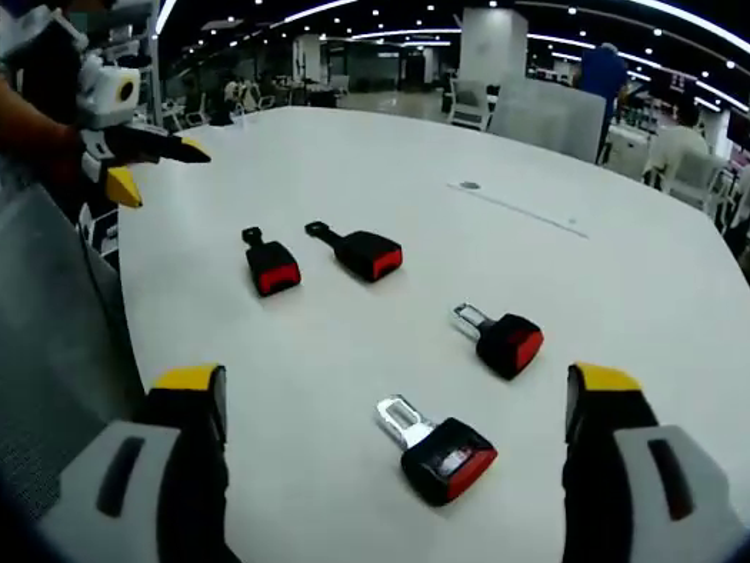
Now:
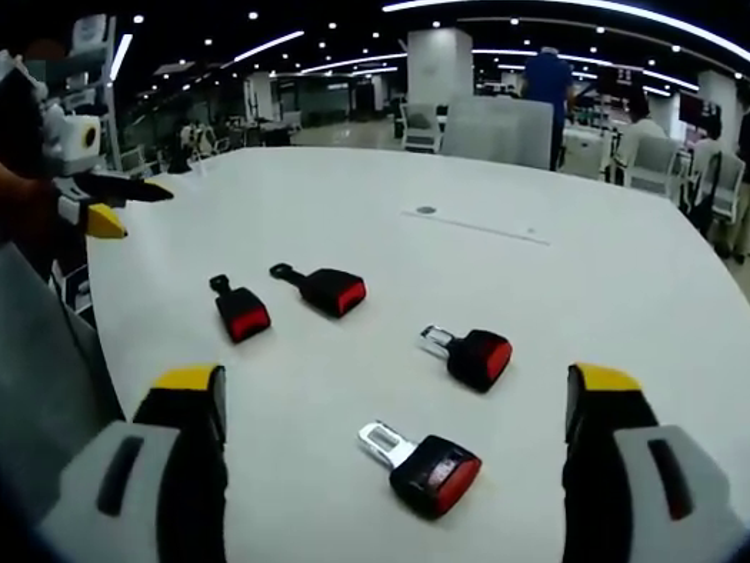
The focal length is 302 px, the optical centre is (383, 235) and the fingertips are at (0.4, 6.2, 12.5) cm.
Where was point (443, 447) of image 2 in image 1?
[461, 432]
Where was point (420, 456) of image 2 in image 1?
[437, 439]
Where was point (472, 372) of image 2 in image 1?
[500, 357]
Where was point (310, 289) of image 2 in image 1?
[345, 250]
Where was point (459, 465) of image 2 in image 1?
[475, 452]
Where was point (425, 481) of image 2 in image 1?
[438, 465]
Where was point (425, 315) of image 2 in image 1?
[459, 290]
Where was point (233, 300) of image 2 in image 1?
[264, 254]
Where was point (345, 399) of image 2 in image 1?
[368, 367]
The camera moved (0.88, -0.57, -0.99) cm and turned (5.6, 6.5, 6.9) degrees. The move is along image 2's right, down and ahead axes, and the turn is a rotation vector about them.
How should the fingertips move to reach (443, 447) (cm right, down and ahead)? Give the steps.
Match in image 1: (461, 432)
Lens distortion: too large to triangulate
Depth ≈ 15.6 cm
Right of the camera ≈ 3.9 cm
Down from the camera ≈ 13.6 cm
From the fingertips = (right, down, depth) - fingertips = (3.9, 13.6, 15.6) - (0.4, 6.2, 12.5) = (3.5, 7.4, 3.1) cm
Would closing now pinch that exact spot? no
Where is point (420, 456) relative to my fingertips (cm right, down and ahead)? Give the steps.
Match in image 1: (437, 439)
Lens distortion: too large to triangulate
Depth ≈ 15.3 cm
Right of the camera ≈ 2.4 cm
Down from the camera ≈ 14.0 cm
From the fingertips = (right, down, depth) - fingertips = (2.4, 14.0, 15.3) - (0.4, 6.2, 12.5) = (2.0, 7.8, 2.8) cm
Would closing now pinch that exact spot? no
